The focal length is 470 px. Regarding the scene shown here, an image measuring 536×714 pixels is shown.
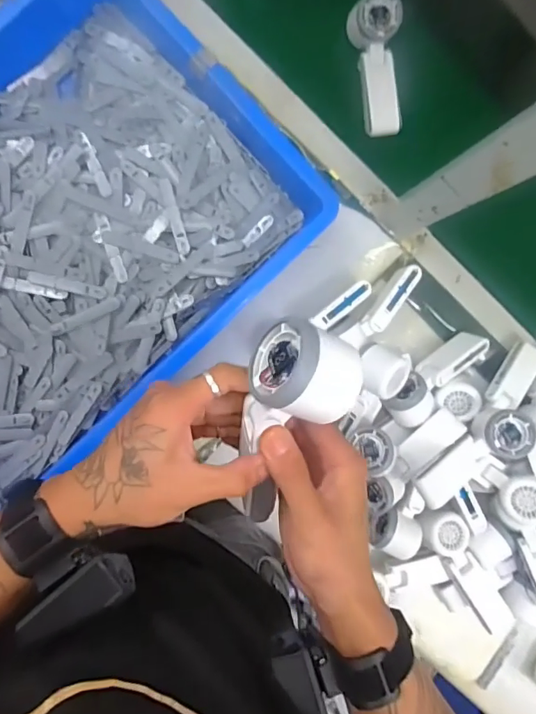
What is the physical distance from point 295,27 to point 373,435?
0.58 m

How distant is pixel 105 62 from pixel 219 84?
0.521 ft

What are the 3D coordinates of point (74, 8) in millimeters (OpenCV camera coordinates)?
(-230, -414, 541)

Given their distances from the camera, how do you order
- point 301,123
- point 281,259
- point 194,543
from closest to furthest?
point 194,543, point 281,259, point 301,123

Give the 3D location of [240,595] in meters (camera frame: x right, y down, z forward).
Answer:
(-0.024, 0.210, 0.424)

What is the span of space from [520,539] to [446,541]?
9.7 cm

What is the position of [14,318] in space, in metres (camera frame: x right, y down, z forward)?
(-0.303, -0.046, 0.556)

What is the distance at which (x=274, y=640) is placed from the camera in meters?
0.34

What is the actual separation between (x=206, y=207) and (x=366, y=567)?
1.442ft

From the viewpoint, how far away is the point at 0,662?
293 millimetres

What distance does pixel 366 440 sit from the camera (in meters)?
0.57

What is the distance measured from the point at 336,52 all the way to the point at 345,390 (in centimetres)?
61.3

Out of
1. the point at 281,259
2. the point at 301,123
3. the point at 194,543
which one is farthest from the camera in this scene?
the point at 301,123

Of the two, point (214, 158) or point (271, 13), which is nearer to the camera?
point (214, 158)

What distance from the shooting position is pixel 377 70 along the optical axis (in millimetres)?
604

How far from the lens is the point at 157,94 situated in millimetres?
566

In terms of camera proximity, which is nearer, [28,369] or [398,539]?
[28,369]

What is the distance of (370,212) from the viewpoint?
0.64 meters

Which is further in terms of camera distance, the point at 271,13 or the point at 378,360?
the point at 271,13

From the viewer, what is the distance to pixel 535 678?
70.7 centimetres

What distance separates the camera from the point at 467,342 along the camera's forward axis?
63.4cm

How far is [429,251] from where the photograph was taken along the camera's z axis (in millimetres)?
648

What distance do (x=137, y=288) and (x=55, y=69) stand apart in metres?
0.28
